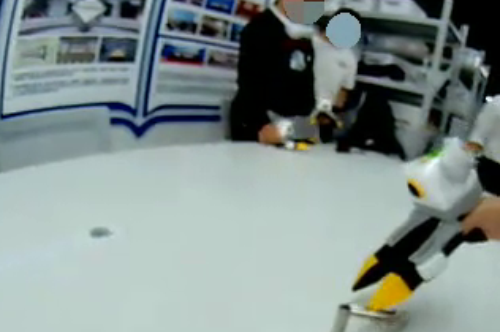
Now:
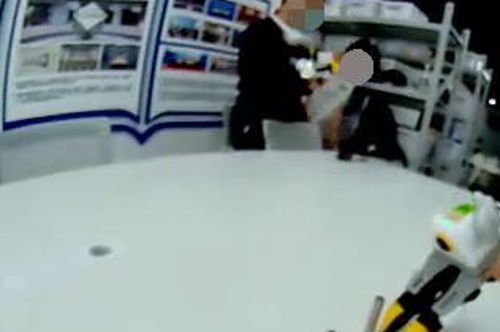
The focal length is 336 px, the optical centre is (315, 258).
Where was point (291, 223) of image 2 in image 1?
[294, 209]
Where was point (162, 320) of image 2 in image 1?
[165, 299]
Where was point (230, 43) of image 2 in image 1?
[228, 37]
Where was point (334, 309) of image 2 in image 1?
[337, 284]
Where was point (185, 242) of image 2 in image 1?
[187, 225]
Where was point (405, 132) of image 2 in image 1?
[403, 126]
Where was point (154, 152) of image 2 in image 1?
[152, 144]
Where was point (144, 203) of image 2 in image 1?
[144, 188]
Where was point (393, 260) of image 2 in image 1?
hidden
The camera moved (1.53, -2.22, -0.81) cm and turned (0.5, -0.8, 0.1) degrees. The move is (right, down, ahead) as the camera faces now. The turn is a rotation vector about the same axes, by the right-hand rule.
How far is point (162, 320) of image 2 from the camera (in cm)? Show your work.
Match in image 1: (165, 299)
Lens distortion: too large to triangulate
Depth ≈ 35.2 cm
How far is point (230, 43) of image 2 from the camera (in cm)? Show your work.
Match in image 1: (228, 37)
Lens distortion: too large to triangulate
Depth ≈ 215.0 cm
